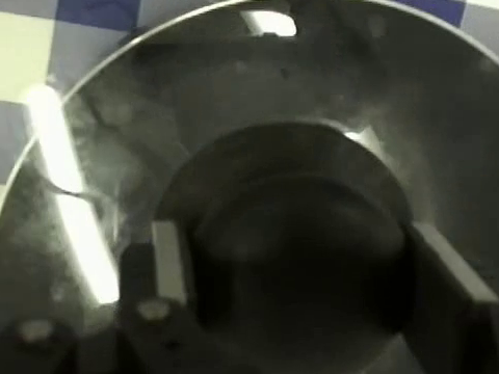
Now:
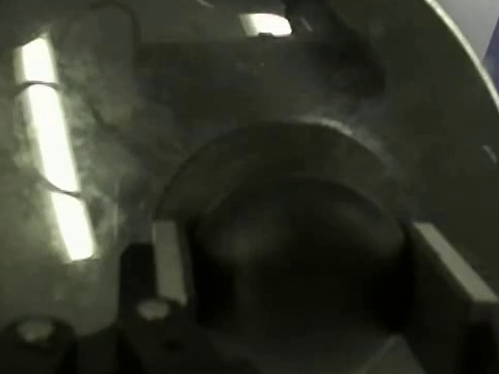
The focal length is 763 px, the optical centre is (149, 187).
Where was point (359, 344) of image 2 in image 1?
moved
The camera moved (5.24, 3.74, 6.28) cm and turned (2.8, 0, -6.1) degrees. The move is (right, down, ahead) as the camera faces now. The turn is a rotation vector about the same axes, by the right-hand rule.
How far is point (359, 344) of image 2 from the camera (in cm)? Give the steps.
Same point in image 1: it moved, so can't triangulate
Depth by eye ≈ 15.5 cm
